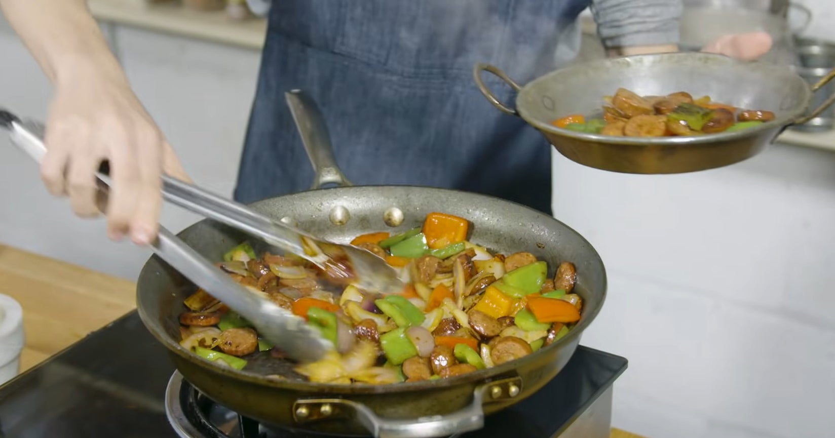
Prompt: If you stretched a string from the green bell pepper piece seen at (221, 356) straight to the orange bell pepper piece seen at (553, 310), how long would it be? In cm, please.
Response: 23.7 cm.

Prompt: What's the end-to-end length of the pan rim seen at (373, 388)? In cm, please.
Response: 27.9 cm.

